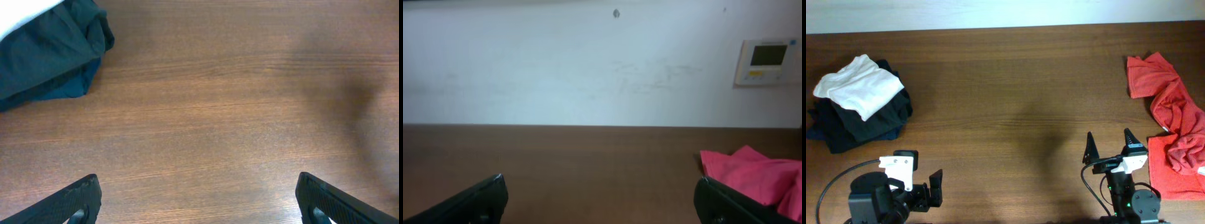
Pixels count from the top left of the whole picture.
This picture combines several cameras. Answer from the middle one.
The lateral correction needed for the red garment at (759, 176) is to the right.
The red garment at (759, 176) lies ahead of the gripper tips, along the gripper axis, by 21cm.
